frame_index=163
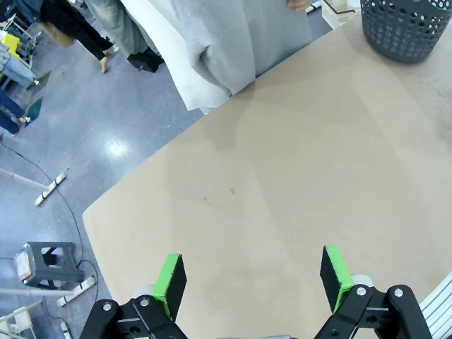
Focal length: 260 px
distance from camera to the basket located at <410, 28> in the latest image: 13.5 in
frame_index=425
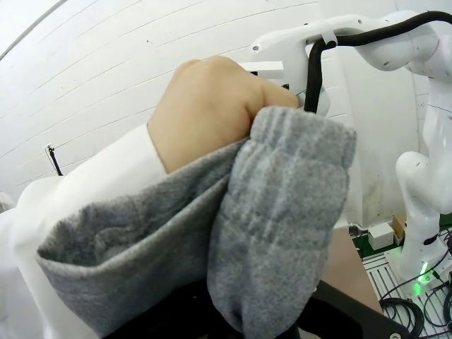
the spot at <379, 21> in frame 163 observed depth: 15.7 in
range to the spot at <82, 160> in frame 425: 75.4 in
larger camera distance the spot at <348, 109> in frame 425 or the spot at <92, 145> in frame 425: the spot at <92, 145> in frame 425
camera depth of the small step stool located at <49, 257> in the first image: 62.1 in
